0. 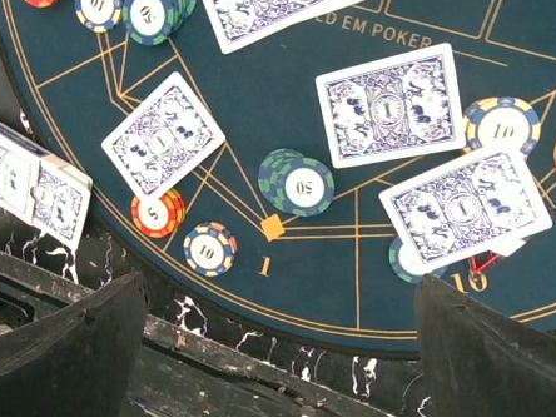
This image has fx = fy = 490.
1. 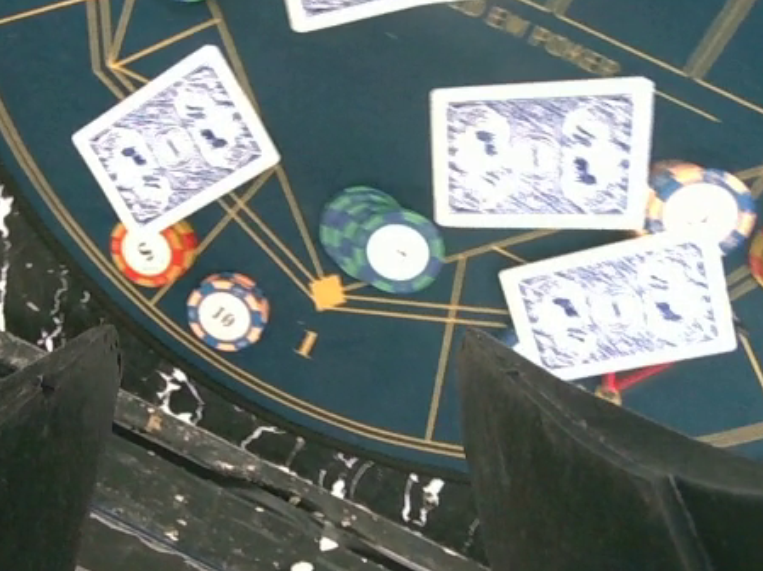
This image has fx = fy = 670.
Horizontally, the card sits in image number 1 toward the left.
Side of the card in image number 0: left.
